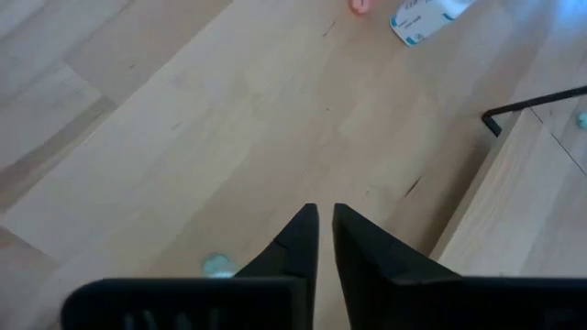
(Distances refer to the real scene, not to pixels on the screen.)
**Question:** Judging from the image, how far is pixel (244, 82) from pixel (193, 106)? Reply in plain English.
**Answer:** Approximately 47 mm.

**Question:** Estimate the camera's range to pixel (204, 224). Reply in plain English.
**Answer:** About 234 mm from the camera.

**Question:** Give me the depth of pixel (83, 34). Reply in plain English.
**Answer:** It's roughly 213 mm from the lens.

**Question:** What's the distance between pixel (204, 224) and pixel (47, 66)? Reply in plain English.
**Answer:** About 157 mm.

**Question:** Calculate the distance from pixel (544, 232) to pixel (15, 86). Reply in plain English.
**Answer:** I get 469 mm.

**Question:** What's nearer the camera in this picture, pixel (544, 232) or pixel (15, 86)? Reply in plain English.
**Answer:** Pixel (15, 86) is closer.

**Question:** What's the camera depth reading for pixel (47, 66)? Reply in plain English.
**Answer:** I'd say 205 mm.

